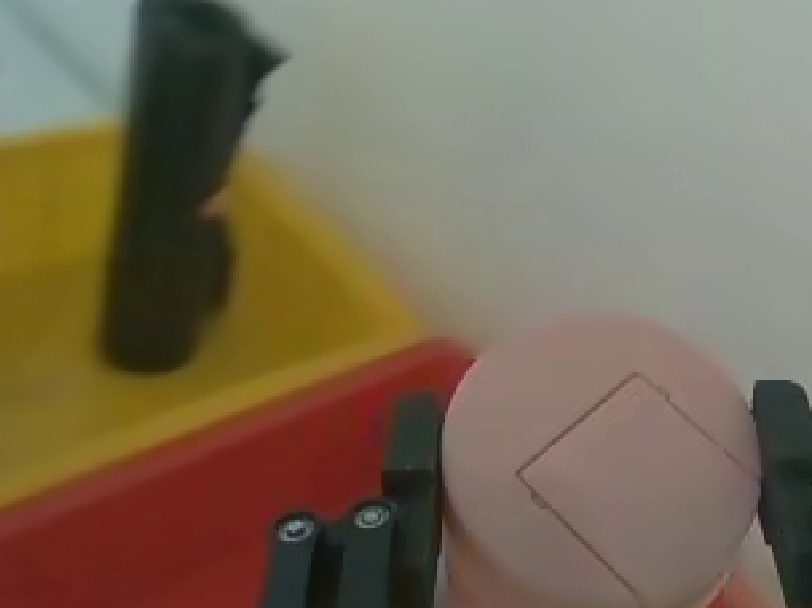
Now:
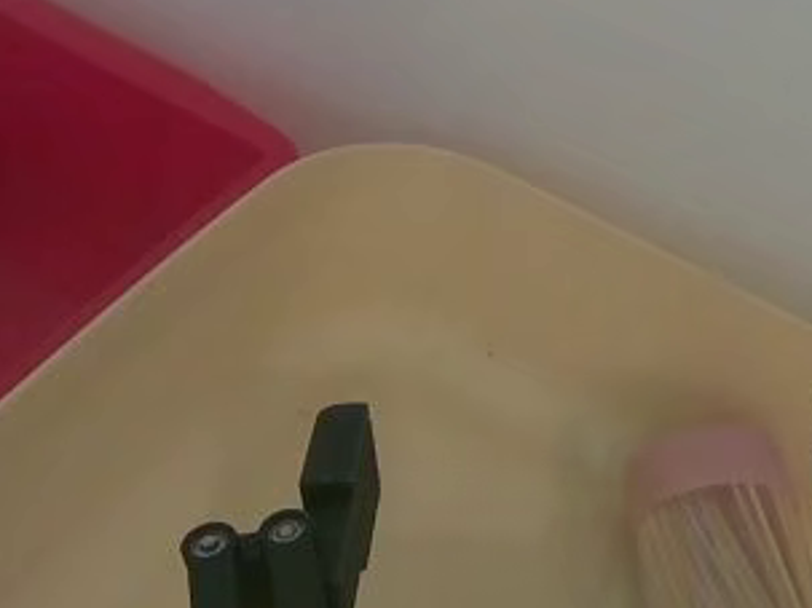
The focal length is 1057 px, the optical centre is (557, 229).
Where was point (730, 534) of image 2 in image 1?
out of view
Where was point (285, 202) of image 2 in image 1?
out of view
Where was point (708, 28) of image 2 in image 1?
out of view
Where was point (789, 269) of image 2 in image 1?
out of view
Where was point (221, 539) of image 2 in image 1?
on the gripper
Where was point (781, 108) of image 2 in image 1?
out of view
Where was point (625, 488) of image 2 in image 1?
out of view
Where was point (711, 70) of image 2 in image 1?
out of view
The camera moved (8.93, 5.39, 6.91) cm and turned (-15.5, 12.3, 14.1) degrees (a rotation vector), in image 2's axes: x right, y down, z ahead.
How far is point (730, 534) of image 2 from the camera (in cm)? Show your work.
Same point in image 1: out of view, so can't triangulate
Depth by eye ≈ 32.3 cm
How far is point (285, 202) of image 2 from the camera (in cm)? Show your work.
Same point in image 1: out of view, so can't triangulate
Depth by eye ≈ 29.4 cm
